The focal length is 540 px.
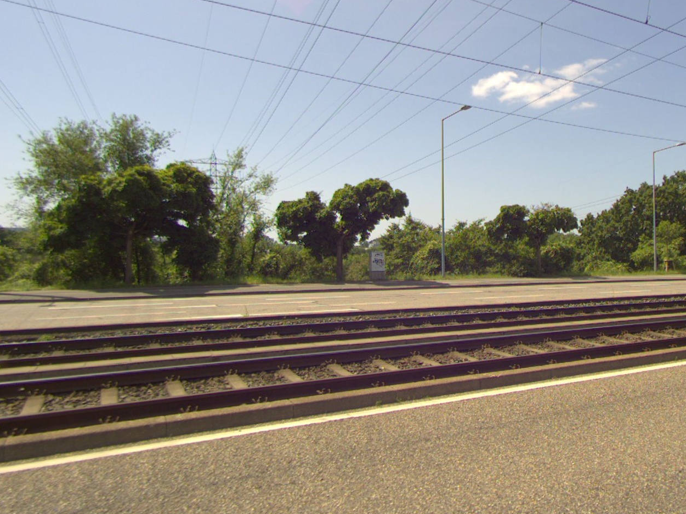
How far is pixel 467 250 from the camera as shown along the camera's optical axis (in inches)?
1304

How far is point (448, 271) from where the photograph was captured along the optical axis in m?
29.2

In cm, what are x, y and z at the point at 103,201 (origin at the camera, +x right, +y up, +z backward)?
(-912, 209, -2239)

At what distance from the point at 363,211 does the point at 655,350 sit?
2049cm

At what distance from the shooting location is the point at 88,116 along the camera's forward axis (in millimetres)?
26501

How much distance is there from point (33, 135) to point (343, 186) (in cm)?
1343

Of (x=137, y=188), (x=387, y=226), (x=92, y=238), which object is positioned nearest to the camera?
(x=137, y=188)

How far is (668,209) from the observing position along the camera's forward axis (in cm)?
4242

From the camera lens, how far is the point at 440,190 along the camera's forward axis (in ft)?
94.6

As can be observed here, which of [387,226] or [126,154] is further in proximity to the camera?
[387,226]

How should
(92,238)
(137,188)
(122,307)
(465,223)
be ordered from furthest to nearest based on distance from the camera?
(465,223) → (92,238) → (137,188) → (122,307)

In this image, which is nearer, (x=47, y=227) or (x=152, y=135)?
(x=47, y=227)

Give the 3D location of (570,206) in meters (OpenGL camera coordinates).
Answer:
(13.91, 2.96, -31.41)

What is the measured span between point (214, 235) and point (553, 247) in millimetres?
23391

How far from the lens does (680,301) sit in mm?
13007

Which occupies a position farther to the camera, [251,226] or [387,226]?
[387,226]

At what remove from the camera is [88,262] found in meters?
25.4

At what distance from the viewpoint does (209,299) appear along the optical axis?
53.9 feet

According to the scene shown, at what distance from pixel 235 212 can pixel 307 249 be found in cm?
395

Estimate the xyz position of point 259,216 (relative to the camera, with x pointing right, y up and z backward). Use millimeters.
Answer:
(-4509, 2207, -30994)

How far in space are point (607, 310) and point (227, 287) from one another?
14.0 m

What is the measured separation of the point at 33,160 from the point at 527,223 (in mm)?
25585

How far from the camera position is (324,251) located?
27495mm
